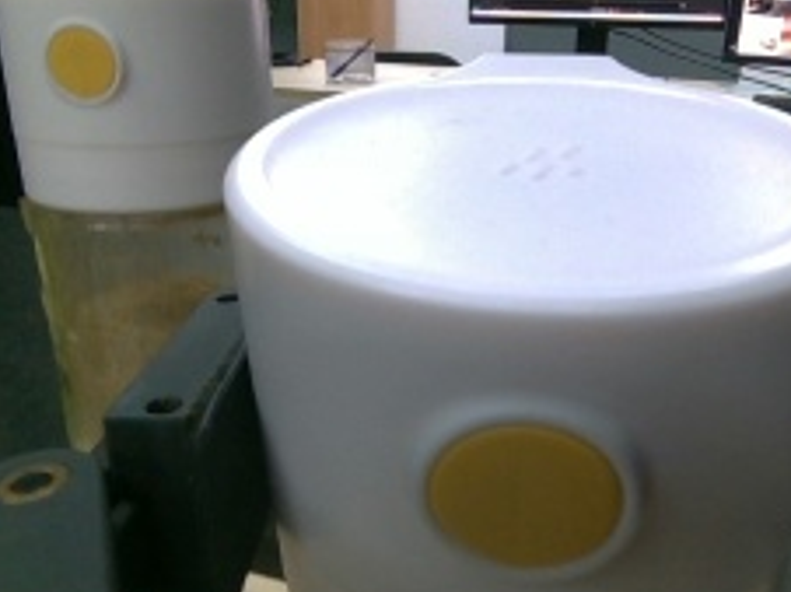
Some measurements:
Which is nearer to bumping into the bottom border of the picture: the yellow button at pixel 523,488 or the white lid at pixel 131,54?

The yellow button

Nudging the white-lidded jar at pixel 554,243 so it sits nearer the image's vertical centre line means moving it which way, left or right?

Left

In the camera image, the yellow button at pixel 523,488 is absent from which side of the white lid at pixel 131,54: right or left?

Left

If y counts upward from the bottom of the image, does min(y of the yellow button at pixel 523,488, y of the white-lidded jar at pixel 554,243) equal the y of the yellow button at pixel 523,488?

Yes

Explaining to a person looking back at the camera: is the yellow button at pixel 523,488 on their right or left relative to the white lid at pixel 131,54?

Left

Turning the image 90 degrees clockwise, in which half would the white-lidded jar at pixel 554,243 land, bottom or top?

Bottom

